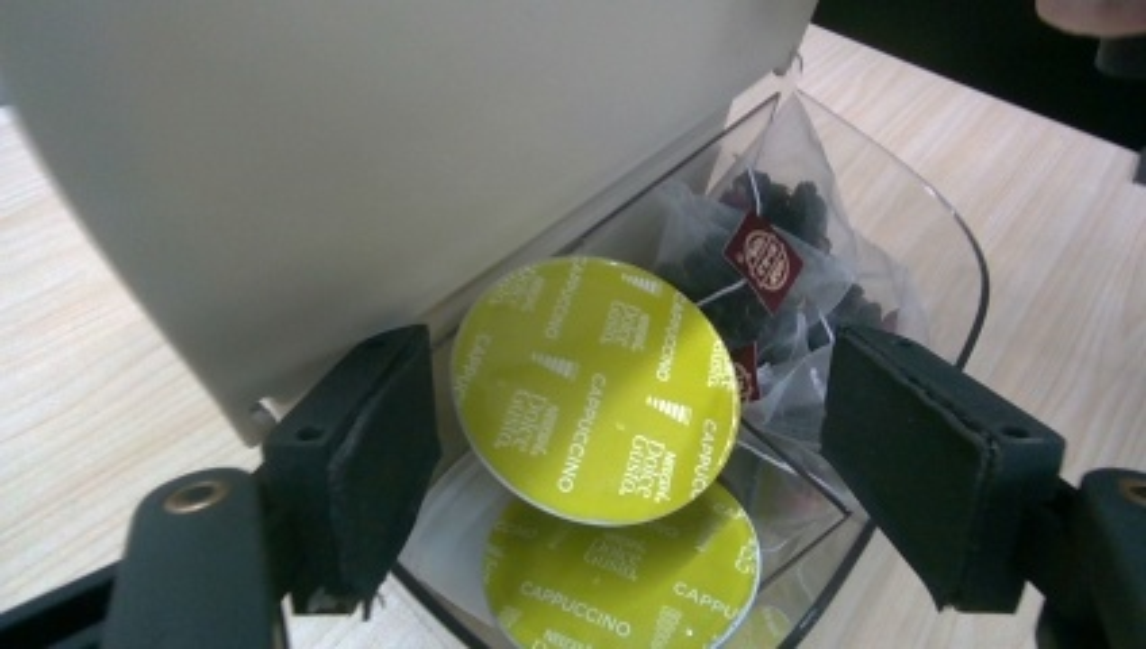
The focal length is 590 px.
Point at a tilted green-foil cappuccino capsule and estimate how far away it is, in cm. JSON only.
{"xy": [595, 388], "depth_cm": 8.7}
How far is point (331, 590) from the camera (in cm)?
6.5
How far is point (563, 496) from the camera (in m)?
0.079
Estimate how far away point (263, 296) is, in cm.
7.8
